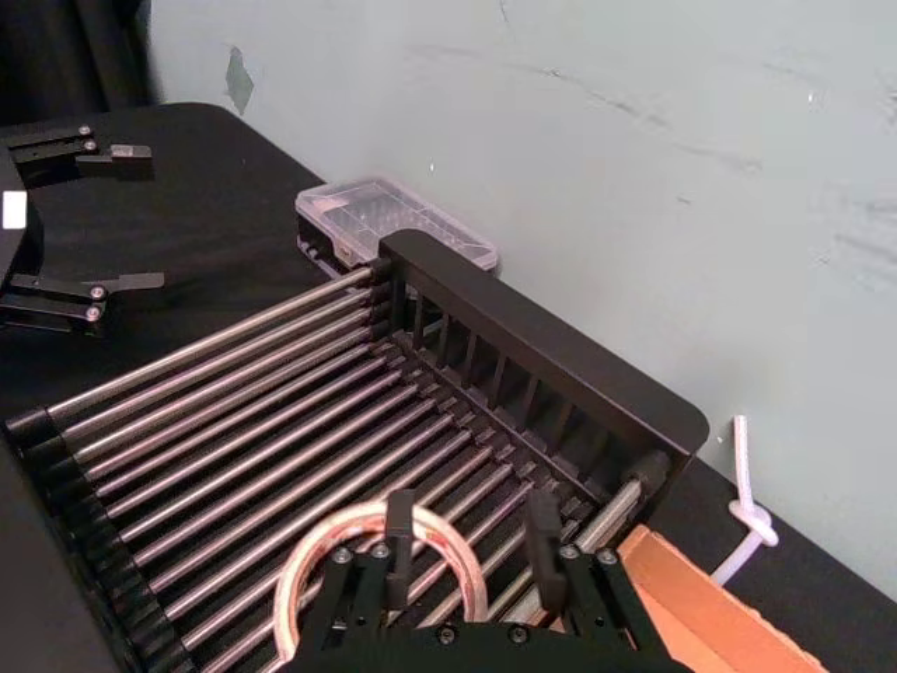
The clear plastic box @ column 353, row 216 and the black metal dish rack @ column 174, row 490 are 236mm apart.
